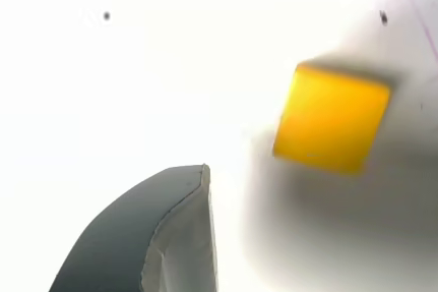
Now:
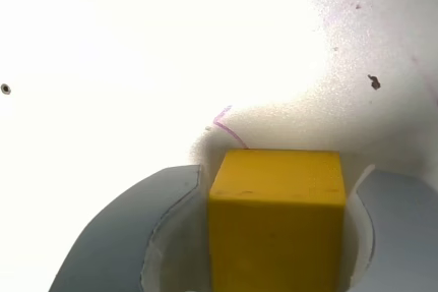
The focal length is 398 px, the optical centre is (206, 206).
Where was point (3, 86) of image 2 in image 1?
[104, 14]
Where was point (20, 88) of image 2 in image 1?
[118, 14]
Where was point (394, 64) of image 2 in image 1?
[395, 1]
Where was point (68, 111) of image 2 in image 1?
[152, 34]
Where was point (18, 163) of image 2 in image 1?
[103, 78]
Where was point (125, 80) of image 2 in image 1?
[201, 11]
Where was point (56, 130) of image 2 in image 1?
[139, 50]
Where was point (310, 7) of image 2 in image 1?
out of view
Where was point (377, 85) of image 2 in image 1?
[384, 19]
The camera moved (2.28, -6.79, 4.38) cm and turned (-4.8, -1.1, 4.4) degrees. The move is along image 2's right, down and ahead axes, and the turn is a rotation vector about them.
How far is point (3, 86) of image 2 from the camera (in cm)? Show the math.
In image 1: (104, 14)
Lens distortion: small
Without the rotation = (104, 14) rotated by (4.8, 1.1, -4.4) degrees = (91, -19)
Shift in y = -19 - 86 = -105 px
Pixels from centre = -19 - 206 = -225 px
Depth = (focal length × move down - pixels from centre × move ahead) / shift = (398 × (-6.79) - (-225) × 4.38) / (-105) = (-2702.42 - (-985.5)) / (-105) = -1716.92 / (-105) = 16.4 cm
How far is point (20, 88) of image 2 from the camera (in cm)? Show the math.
In image 1: (118, 14)
Lens distortion: small
Without the rotation = (118, 14) rotated by (4.8, 1.1, -4.4) degrees = (106, -20)
Shift in y = -20 - 88 = -108 px
Pixels from centre = -20 - 206 = -226 px
Depth = (focal length × move down - pixels from centre × move ahead) / shift = (398 × (-6.79) - (-226) × 4.38) / (-108) = (-2702.42 - (-989.88)) / (-108) = -1712.54 / (-108) = 15.9 cm
